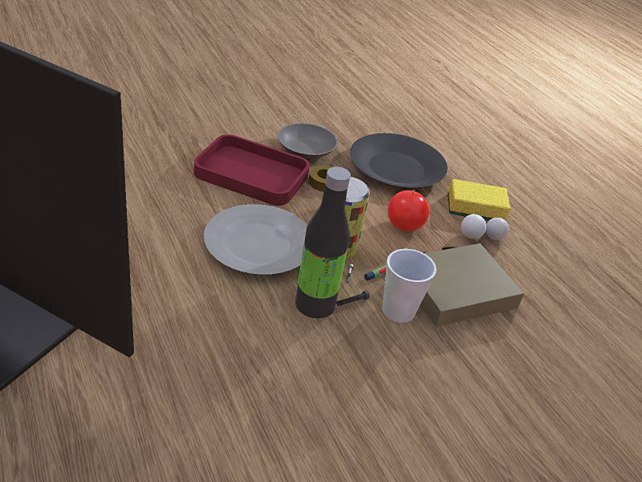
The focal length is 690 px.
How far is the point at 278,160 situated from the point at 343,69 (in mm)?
464

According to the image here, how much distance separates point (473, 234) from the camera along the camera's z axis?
116.8 centimetres

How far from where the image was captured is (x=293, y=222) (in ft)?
3.742

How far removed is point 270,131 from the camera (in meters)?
1.383

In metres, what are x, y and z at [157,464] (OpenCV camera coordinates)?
(-0.185, 0.253, 0.780)

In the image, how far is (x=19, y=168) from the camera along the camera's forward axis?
67.6 cm

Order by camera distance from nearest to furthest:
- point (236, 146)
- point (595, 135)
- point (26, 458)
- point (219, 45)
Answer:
point (26, 458) < point (236, 146) < point (595, 135) < point (219, 45)

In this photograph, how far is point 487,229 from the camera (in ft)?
3.885

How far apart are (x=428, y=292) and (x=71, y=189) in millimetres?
555

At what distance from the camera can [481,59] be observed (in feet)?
5.962

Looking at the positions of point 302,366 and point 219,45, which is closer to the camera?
point 302,366

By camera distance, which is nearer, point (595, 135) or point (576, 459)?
point (576, 459)

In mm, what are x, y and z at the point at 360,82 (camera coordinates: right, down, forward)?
(93, -371, 1611)

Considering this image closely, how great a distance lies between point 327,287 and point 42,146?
441 mm

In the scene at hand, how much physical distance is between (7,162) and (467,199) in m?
0.788

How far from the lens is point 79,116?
59.3cm

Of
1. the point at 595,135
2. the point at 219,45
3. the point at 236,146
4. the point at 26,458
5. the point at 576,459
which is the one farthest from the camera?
the point at 219,45

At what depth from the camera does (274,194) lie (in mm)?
1178

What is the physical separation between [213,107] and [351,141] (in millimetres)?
296

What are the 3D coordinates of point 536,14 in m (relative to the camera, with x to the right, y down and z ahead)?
(0.672, -0.705, 2.150)

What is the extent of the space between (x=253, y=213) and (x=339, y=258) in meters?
0.266

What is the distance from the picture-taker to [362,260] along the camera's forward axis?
1.108 m
